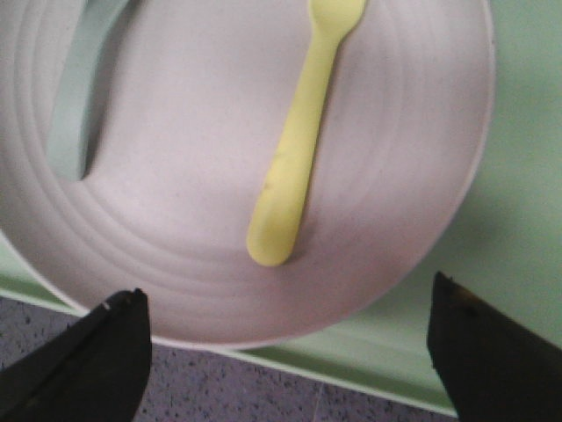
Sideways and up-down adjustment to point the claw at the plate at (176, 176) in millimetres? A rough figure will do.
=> 53 mm left, 9 mm up
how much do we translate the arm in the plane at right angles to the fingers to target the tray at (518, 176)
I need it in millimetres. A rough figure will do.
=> 111 mm right, 9 mm up
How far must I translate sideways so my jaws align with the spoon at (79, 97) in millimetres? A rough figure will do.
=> 92 mm left
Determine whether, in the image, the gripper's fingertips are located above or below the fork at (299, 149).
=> below
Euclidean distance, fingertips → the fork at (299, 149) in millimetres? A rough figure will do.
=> 101 mm
